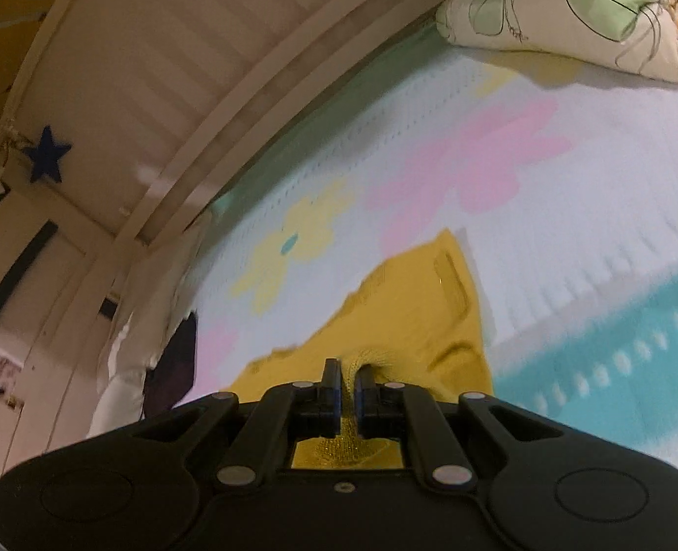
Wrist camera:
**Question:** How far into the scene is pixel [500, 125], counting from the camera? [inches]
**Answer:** 16.4 in

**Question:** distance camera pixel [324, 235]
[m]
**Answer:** 0.589 m

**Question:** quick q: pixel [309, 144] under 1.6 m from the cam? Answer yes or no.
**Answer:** yes

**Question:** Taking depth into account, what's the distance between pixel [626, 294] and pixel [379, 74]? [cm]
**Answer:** 88.9 cm

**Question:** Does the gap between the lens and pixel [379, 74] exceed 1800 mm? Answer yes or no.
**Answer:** no

